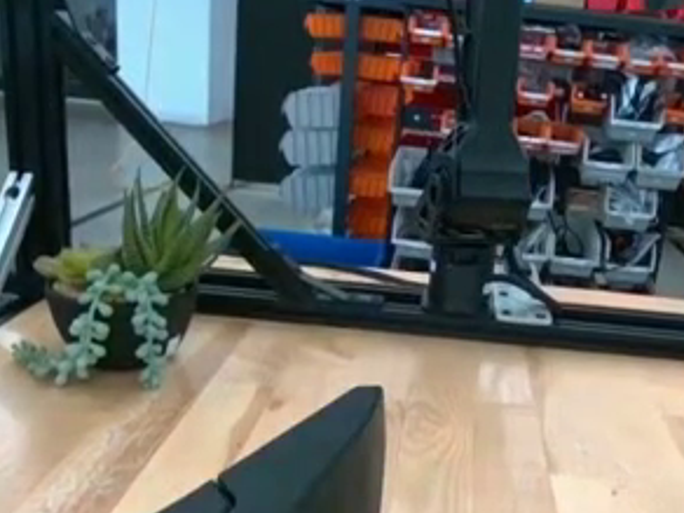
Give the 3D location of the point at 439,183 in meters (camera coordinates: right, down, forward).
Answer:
(0.083, -0.060, 0.628)

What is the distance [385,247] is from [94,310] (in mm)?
2042

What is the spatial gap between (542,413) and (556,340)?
0.437ft

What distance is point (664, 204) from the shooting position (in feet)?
7.175

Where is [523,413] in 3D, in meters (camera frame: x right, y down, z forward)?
(0.131, 0.113, 0.528)

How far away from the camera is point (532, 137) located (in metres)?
2.220

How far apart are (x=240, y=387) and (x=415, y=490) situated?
171 millimetres

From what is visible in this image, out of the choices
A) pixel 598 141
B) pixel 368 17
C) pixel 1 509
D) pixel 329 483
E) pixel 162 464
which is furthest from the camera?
pixel 368 17

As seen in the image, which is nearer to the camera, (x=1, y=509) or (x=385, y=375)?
(x=1, y=509)

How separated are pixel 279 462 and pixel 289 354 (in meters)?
0.535

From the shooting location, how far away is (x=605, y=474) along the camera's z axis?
1.476 ft

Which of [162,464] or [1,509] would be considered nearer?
[1,509]

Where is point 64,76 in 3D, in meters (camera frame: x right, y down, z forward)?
(-0.224, -0.148, 0.673)

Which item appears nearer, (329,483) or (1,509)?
(329,483)

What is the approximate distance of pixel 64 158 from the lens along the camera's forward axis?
0.682 meters

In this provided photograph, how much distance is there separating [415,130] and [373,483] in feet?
7.674

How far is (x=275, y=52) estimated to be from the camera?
188.66 inches

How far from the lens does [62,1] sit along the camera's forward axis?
2.116ft

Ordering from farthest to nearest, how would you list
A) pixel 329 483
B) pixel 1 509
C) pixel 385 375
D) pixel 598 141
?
pixel 598 141 > pixel 385 375 > pixel 1 509 > pixel 329 483

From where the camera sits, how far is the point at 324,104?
2830mm

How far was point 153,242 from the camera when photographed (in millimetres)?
559

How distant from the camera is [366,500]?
0.307 feet

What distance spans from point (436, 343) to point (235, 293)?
7.20 inches
